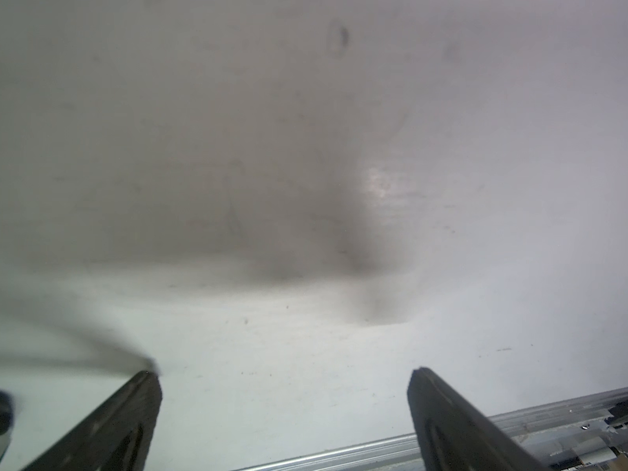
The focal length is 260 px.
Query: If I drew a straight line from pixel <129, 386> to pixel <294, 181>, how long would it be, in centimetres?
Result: It's about 7.9 cm.
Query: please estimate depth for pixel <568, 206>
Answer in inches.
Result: Somewhere near 3.5 in.
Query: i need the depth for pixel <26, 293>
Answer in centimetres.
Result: Its depth is about 6.0 cm.
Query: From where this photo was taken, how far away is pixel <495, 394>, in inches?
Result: Its depth is about 8.1 in.
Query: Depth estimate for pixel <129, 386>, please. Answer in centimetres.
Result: 7.8 cm.
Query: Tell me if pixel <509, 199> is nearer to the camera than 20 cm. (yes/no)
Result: Yes
